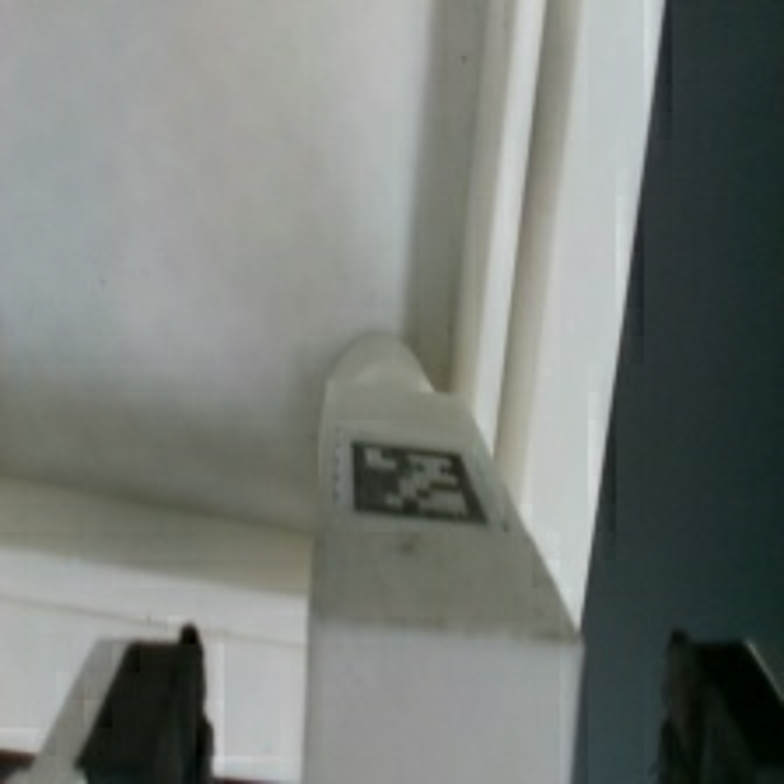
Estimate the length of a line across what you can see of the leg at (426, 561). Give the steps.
True size: about 3.0 cm
Endpoints: (316, 561), (540, 561)
Size in the image = 540 - 316 = 224 px
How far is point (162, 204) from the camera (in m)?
0.14
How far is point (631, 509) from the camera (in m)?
0.17
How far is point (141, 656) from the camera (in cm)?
7.7
